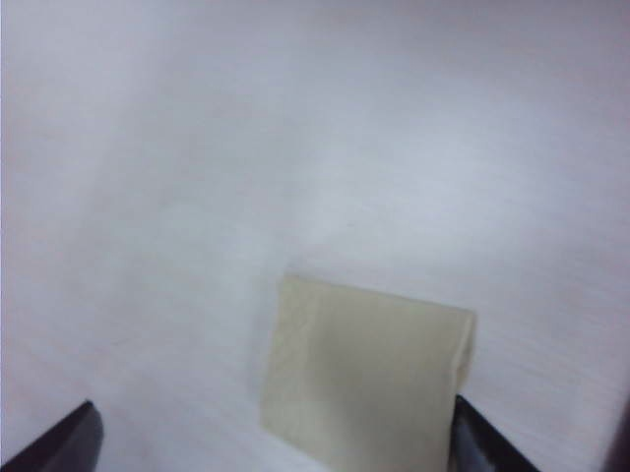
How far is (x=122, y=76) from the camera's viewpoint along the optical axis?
0.542ft

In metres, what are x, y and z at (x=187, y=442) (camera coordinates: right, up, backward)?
(-0.047, -0.074, -0.160)

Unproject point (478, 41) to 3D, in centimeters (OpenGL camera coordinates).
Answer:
(5.5, 6.7, -15.6)

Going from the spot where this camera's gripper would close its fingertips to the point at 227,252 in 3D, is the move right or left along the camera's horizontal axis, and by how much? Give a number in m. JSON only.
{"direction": "left", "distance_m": 0.024}

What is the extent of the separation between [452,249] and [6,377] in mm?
169

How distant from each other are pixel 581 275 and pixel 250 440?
0.127 metres

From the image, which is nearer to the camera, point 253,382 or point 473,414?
point 473,414

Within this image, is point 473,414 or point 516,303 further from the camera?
point 516,303

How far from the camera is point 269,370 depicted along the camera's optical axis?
15.9cm

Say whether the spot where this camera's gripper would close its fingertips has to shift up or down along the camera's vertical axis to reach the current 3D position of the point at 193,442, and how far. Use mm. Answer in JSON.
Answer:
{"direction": "down", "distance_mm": 37}

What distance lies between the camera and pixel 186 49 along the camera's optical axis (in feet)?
0.537

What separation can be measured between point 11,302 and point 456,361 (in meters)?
0.161

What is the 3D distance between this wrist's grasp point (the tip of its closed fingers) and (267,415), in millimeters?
69

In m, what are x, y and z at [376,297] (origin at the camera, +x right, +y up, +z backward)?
(0.020, -0.022, -0.156)

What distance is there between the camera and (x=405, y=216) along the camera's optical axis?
157 mm

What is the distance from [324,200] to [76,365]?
10.9cm

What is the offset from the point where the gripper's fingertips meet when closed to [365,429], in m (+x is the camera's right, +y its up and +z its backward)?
(0.023, -0.026, -0.050)

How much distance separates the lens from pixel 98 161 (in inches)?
6.50

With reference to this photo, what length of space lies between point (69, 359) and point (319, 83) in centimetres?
13.5

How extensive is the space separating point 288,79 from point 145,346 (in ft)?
0.359

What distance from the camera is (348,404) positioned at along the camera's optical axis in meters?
0.149

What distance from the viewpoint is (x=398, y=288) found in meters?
0.156

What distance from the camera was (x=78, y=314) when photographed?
16.4 cm

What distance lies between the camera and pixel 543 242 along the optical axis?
0.153 m

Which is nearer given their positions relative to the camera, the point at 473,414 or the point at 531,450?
the point at 473,414
